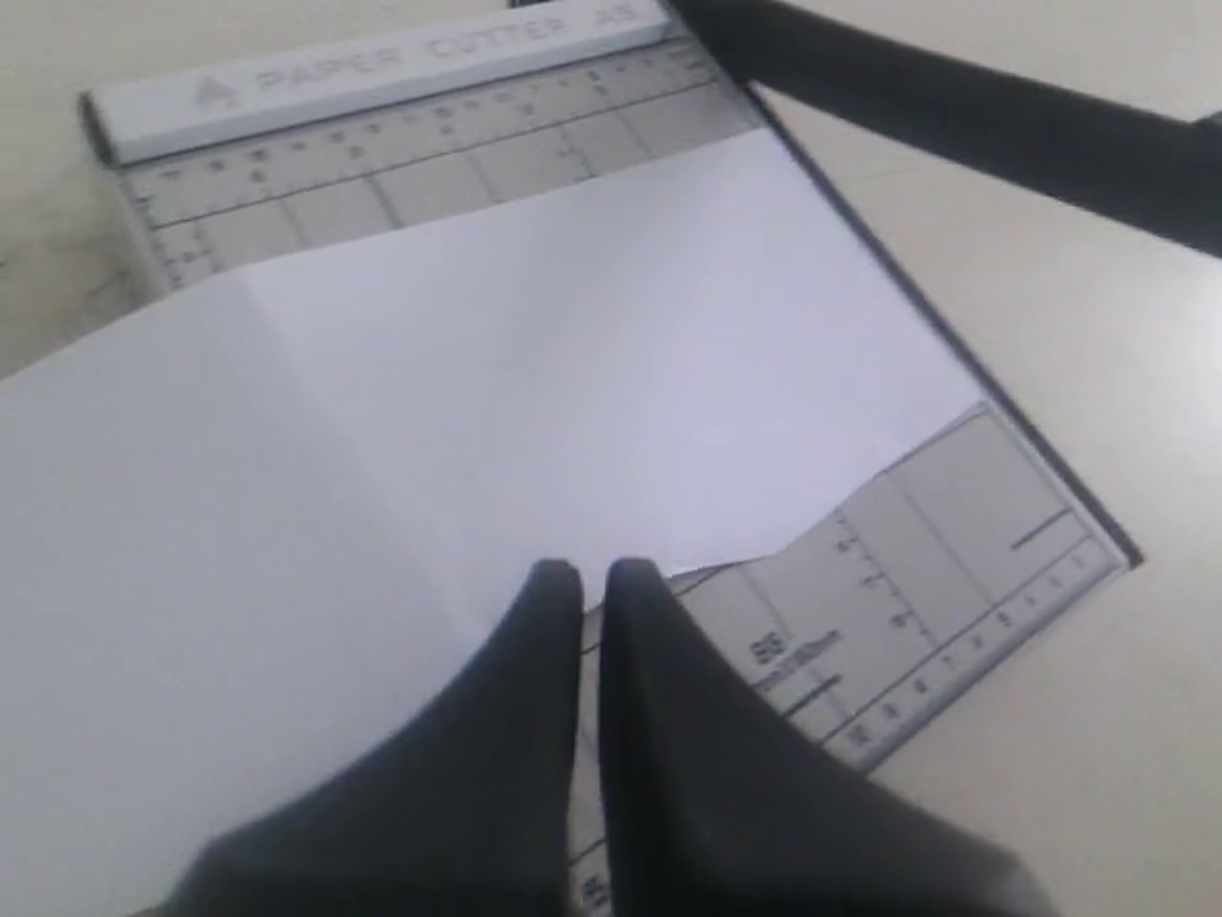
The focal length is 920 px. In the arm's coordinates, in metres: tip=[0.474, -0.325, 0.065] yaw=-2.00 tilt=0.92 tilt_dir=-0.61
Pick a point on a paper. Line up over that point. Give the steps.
Paper: pixel (281, 488)
Spot straight below the gripper: (508, 734)
Gap right in the picture ≈ -0.049 m
Gap up in the picture ≈ 0.044 m
Picture right, in the arm's axes = (cos(yaw), sin(yaw)) = (cos(-2.00), sin(-2.00)) = (-0.416, -0.909)
Picture up, in the arm's axes = (-sin(yaw), cos(yaw)) = (0.909, -0.416)
Move = gap right * picture right + gap up * picture up = -0.049 * (-0.416, -0.909) + 0.044 * (0.909, -0.416) = (0.060, 0.026) m
New position = tip + move = (0.474, -0.325) + (0.060, 0.026) = (0.534, -0.299) m
Distance to move = sqrt(0.060^2 + 0.026^2) = 0.065 m
Already lined up (within 0.02 m)? 0.065 >= 0.02, so no
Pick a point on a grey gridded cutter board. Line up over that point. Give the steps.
Grey gridded cutter board: pixel (871, 621)
Spot straight below the gripper: (508, 734)
Gap right in the picture ≈ 0.080 m
Gap up in the picture ≈ 0.029 m
Picture right, in the arm's axes = (cos(yaw), sin(yaw)) = (cos(-2.00), sin(-2.00)) = (-0.416, -0.909)
Picture up, in the arm's axes = (-sin(yaw), cos(yaw)) = (0.909, -0.416)
Move = gap right * picture right + gap up * picture up = 0.080 * (-0.416, -0.909) + 0.029 * (0.909, -0.416) = (-0.007, -0.085) m
New position = tip + move = (0.474, -0.325) + (-0.007, -0.085) = (0.467, -0.410) m
Distance to move = sqrt((-0.007)^2 + (-0.085)^2) = 0.085 m
Already lined up (within 0.02 m)? 0.085 >= 0.02, so no
